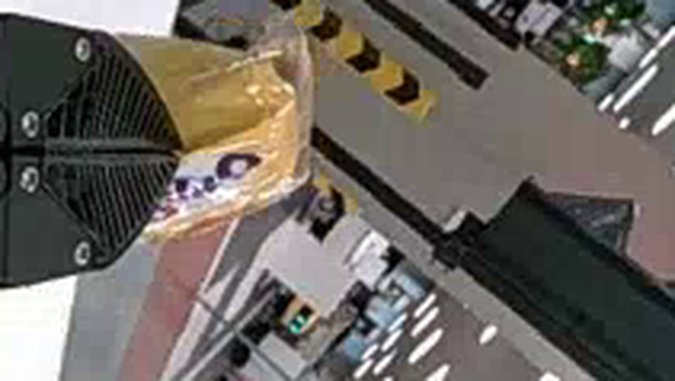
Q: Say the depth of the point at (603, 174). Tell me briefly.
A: The point at (603, 174) sits about 2.67 metres away.
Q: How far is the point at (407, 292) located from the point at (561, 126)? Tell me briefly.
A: Estimated: 12.08 metres.
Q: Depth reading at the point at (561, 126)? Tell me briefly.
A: It's 2.75 metres away.
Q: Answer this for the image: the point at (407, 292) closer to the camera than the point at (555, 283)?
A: no
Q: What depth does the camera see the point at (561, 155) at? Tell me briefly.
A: About 2.63 metres.
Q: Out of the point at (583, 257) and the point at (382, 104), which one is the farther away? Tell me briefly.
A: The point at (382, 104) is further away.
